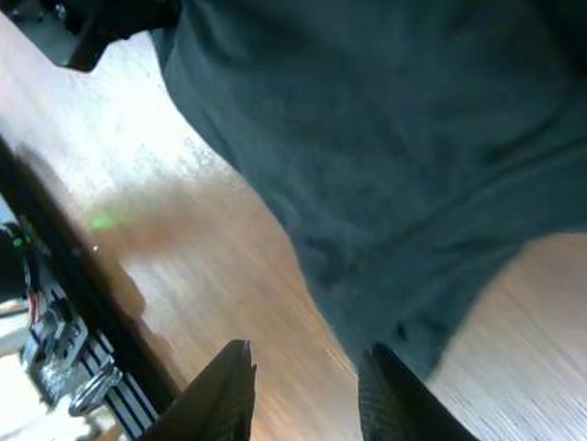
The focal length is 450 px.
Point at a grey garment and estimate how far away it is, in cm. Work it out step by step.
Location: (372, 78)
Edge pixels: (261, 196), (538, 4)
Span in pixels = sqrt((538 - 261)^2 + (196 - 4)^2) = 337 px
Physical span: about 16.0 cm
Depth = focal length * physical span / span in pixels = 450 * 16.0 / 337 = 21.4 cm
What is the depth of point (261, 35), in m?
0.228
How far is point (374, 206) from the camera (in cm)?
21.4
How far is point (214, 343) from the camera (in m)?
0.312
